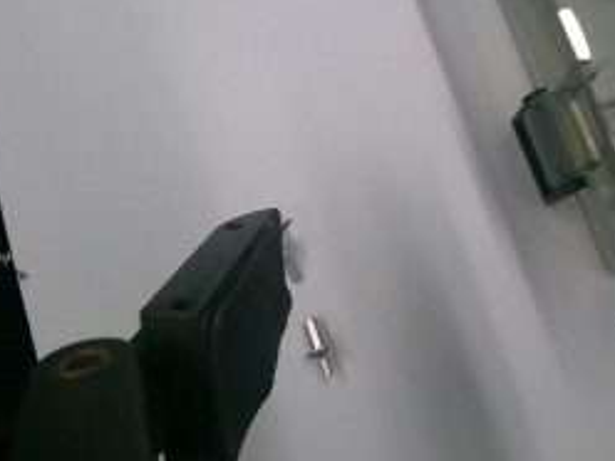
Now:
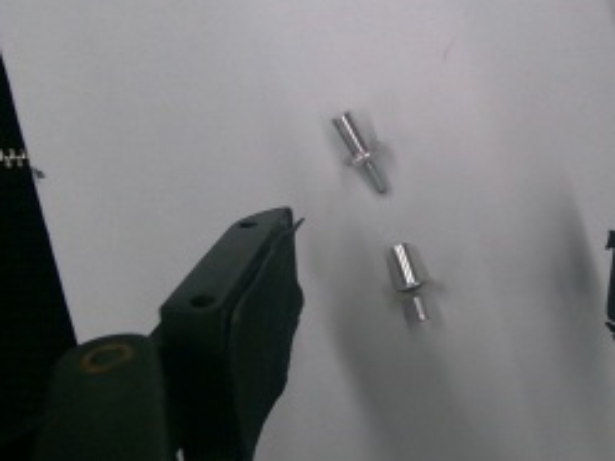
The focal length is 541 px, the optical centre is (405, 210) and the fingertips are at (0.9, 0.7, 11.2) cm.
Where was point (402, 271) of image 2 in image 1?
[311, 340]
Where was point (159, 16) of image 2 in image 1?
[123, 151]
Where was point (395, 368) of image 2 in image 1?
[310, 416]
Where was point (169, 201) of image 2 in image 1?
[129, 294]
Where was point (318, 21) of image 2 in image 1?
[246, 153]
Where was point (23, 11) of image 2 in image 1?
[14, 144]
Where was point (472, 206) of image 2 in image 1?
[365, 289]
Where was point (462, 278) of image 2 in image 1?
[359, 344]
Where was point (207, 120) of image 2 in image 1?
[159, 229]
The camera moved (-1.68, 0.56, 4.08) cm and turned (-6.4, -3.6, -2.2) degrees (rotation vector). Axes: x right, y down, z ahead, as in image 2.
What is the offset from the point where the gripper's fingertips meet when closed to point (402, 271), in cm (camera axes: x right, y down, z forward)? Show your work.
In image 1: (311, 340)
Lens distortion: small
With the camera's turn undone = (311, 340) rotated by (6.4, 3.6, 2.2) degrees = (344, 274)
Shift in x = 344 - 402 = -58 px
Pixels from centre = 344 - 405 = -61 px
Depth = (focal length × move right - pixels from centre × move ahead) / shift = (541 × (-1.68) - (-61) × 4.08) / (-58) = (-908.88 - (-248.88)) / (-58) = -660 / (-58) = 11.4 cm
Right of the camera = (x - centre x) × depth / focal length = (402 - 405) × 11.4 / 541 = -0.1 cm
Down from the camera = (y - centre y) × depth / focal length = (271 - 210) × 11.4 / 541 = 1.3 cm
From the fingertips = (right, down, depth) - fingertips = (-0.1, 1.3, 11.4) - (0.9, 0.7, 11.2) = (-1.0, 0.6, 0.2) cm
Between the fingers? yes
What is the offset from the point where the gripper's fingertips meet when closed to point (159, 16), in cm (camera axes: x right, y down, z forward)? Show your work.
In image 1: (123, 151)
Lens distortion: small
With the camera's turn undone = (123, 151) rotated by (6.4, 3.6, 2.2) degrees = (164, 81)
Shift in y = 81 - 16 = 65 px
Pixels from centre = 81 - 210 = -129 px
Depth = (focal length × move down - pixels from centre × move ahead) / shift = (541 × 0.56 - (-129) × 4.08) / 65 = (302.96 - (-526.32)) / 65 = 829.28 / 65 = 12.8 cm
Right of the camera = (x - centre x) × depth / focal length = (159 - 405) × 12.8 / 541 = -5.8 cm
Down from the camera = (y - centre y) × depth / focal length = (16 - 210) × 12.8 / 541 = -4.6 cm
From the fingertips = (right, down, depth) - fingertips = (-5.8, -4.6, 12.8) - (0.9, 0.7, 11.2) = (-6.7, -5.3, 1.6) cm
Between the fingers? no
